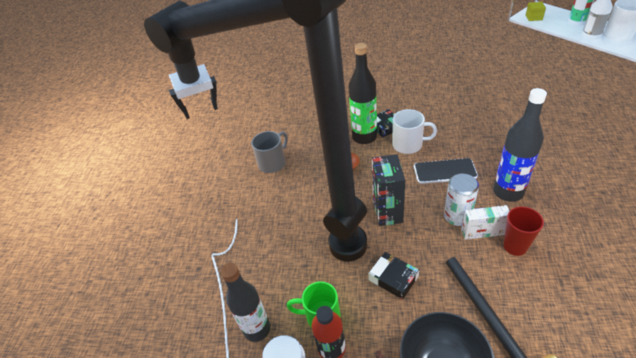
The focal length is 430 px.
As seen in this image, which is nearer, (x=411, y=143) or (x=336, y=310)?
(x=336, y=310)

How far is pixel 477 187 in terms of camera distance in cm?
97.1

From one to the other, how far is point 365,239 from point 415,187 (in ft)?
0.78

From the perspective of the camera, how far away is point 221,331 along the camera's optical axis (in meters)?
0.93

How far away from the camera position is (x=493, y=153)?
1.21 meters

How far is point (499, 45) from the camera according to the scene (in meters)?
1.59

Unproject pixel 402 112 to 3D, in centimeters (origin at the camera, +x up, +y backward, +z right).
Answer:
(19.0, -123.9, 24.3)

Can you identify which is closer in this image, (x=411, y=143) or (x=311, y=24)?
(x=311, y=24)

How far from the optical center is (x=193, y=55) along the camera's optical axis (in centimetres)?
87.4

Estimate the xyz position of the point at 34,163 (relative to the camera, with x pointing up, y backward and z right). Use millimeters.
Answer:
(52, -1406, -923)

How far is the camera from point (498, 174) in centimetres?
106.4

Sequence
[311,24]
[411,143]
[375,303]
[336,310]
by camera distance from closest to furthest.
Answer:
[311,24] < [336,310] < [375,303] < [411,143]

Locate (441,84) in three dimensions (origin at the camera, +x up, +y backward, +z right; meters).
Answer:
(0.320, -1.460, 0.416)

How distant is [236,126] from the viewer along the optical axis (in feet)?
4.66

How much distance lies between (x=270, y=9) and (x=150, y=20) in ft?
0.91

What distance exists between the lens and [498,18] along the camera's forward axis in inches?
67.88

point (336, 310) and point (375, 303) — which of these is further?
point (375, 303)

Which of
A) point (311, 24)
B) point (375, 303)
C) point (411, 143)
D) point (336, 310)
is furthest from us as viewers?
point (411, 143)

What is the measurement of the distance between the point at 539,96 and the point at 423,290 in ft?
1.55

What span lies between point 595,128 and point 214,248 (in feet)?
3.64

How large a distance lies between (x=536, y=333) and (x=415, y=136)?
1.871 ft

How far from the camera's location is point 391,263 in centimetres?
96.4

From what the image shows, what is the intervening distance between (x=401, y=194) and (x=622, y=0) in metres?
1.18
